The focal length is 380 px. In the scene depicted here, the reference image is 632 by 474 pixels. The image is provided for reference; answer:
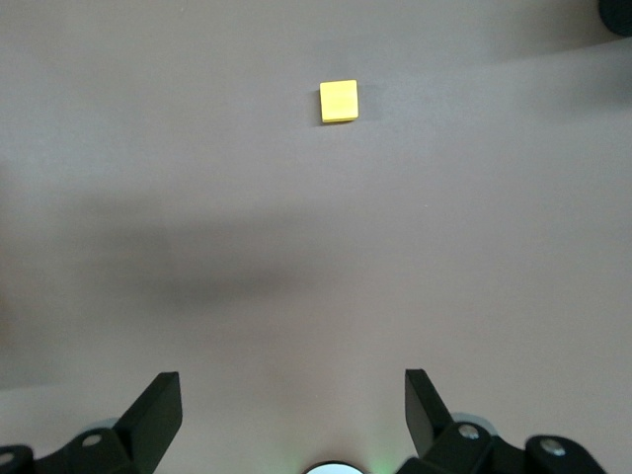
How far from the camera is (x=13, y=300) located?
0.633 m

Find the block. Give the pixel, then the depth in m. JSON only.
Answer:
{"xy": [339, 101], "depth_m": 0.511}

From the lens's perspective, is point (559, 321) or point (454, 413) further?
point (454, 413)

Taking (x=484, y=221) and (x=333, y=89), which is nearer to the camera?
(x=333, y=89)

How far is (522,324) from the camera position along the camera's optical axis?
629 mm

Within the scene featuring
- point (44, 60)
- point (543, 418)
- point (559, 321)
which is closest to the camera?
point (44, 60)

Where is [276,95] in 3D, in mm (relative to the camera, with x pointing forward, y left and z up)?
(557, 61, 209)

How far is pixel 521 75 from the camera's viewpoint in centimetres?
54.6

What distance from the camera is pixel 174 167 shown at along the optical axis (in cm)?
58.1

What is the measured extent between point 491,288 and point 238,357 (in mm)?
435

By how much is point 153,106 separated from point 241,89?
0.134 meters

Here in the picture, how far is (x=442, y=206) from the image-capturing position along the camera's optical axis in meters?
0.589

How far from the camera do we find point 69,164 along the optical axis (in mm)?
582

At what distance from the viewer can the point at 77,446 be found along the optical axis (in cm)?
10.1

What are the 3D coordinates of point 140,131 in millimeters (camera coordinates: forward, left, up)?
(570, 267, 160)

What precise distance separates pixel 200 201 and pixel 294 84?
8.92 inches

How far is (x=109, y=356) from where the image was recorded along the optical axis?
0.653m

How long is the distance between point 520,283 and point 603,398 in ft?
0.878
